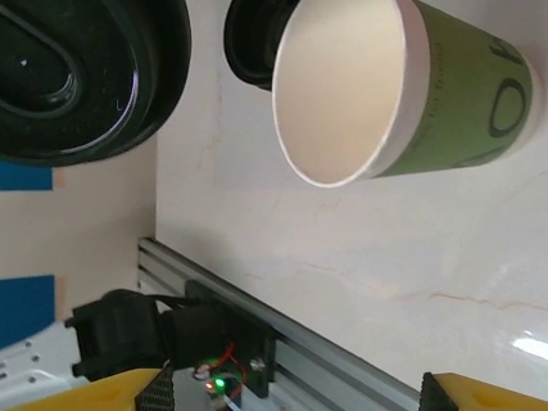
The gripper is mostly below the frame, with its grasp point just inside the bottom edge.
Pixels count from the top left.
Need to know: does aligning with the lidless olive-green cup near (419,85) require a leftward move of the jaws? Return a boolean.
False

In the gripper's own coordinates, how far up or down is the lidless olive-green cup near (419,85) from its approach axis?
Up by 1.3in.

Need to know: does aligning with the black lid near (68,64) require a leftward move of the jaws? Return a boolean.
True

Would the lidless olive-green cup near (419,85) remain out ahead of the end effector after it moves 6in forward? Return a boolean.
False

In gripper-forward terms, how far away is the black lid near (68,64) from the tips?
2.5in.

